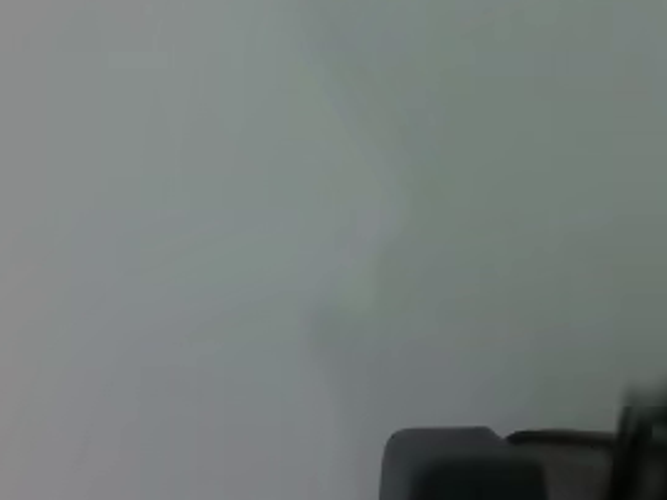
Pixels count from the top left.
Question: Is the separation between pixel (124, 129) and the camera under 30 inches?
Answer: yep

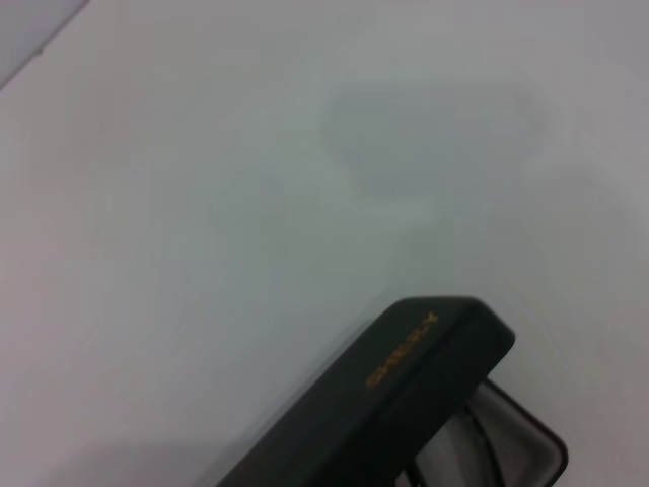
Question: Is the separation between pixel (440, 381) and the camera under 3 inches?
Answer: nope

